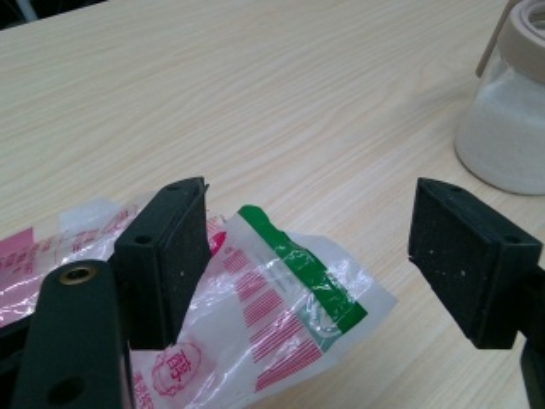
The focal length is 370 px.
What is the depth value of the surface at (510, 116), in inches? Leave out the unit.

8.0

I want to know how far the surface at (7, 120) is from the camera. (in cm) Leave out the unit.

29.9

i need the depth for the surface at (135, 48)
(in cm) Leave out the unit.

36.8

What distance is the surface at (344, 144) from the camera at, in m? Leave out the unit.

0.268

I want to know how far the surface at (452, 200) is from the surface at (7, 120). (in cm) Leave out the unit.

33.6

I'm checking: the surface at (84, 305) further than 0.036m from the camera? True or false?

True.

